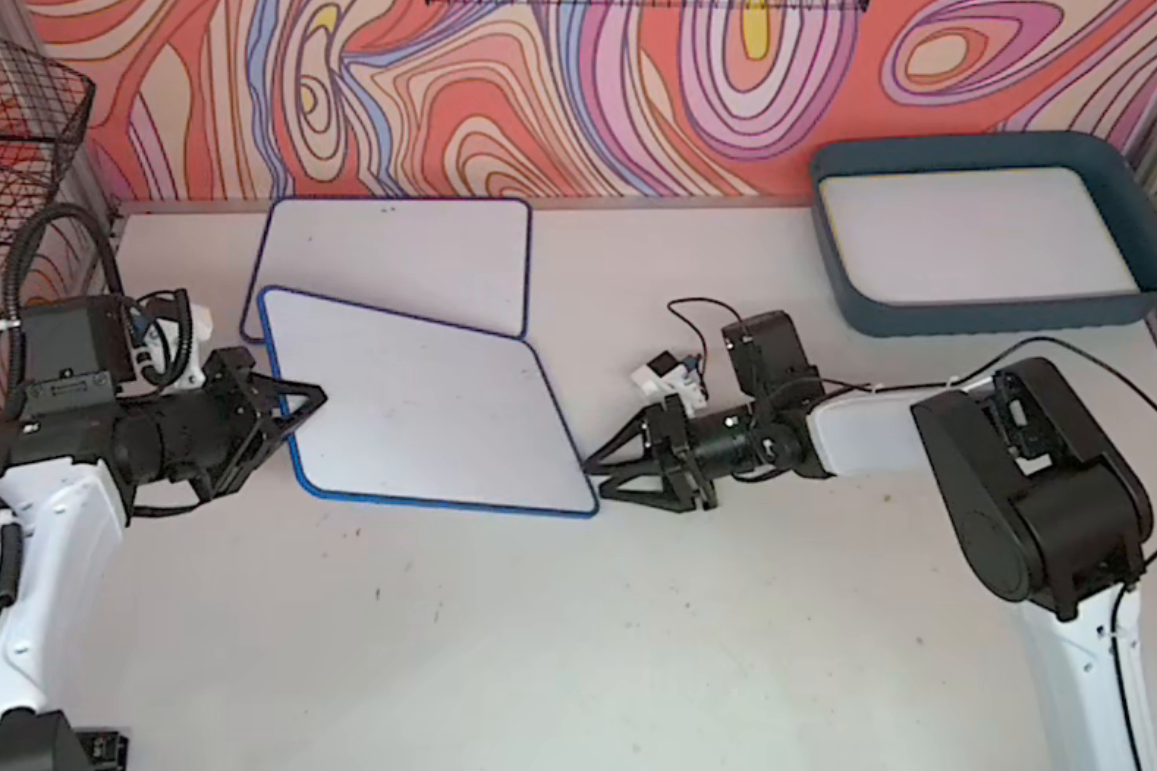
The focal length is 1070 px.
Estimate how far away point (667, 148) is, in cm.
122.0
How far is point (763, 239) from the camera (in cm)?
122.1
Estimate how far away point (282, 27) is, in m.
1.089
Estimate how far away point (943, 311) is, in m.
1.100
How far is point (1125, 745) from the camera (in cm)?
63.2
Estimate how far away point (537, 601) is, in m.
0.933
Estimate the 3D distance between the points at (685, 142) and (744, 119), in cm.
7.0
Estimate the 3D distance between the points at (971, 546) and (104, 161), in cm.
100.1
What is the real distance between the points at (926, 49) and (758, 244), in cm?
27.0
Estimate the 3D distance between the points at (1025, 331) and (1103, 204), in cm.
20.6
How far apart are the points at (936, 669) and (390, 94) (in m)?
0.771
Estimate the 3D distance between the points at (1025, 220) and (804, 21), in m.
0.338
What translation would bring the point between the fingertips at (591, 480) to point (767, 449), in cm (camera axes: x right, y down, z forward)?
14.0, -4.1, -10.3
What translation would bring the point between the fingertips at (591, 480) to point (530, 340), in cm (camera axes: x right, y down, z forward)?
-6.0, -12.3, 12.1
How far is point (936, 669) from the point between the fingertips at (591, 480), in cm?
33.0
